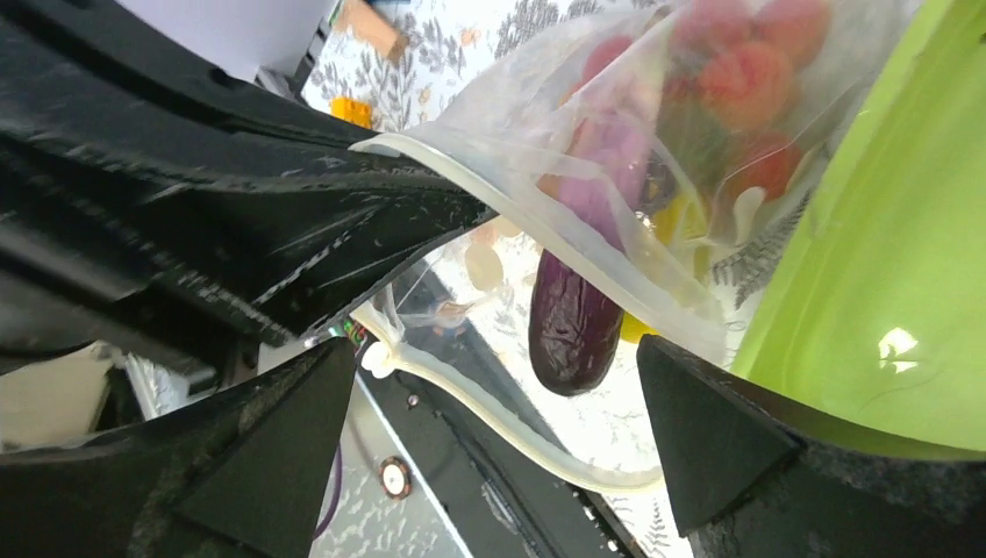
Relative to the lime-green tray at column 884, row 267, which way is the purple eggplant at column 576, row 314 in the photo: right or left?
=> left
What is the depth of the lime-green tray at column 884, row 267 relative to the purple eggplant at column 576, row 314, as seen from the camera: closer or farther?
=> farther
